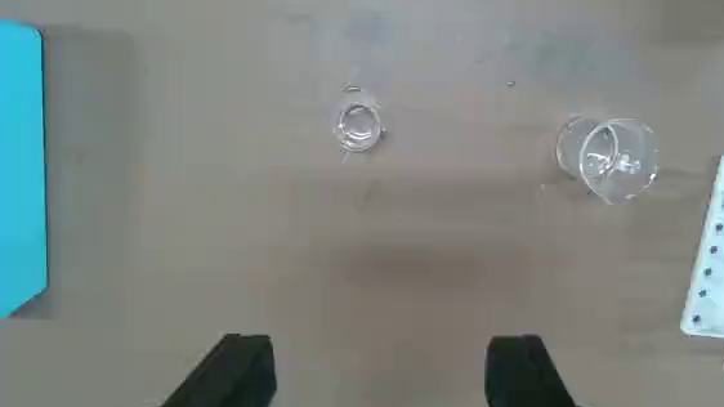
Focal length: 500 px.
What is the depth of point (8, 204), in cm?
50.9
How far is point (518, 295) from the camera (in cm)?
59.6
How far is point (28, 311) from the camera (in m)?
0.59
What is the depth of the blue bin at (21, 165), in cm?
53.9
